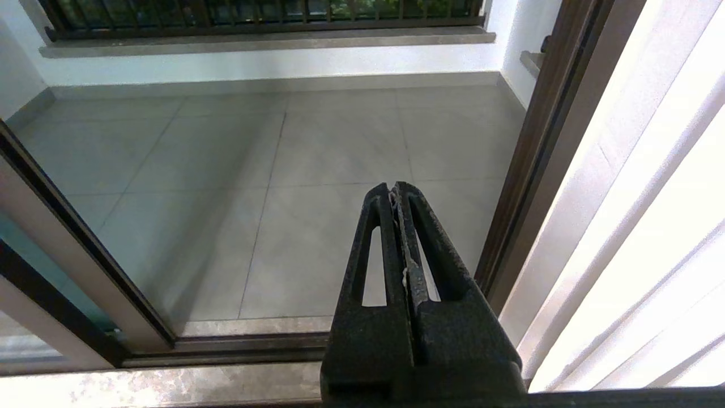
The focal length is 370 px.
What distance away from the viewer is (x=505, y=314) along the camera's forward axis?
1.16 metres

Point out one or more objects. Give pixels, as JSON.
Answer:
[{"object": "floor track", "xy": [227, 346]}]
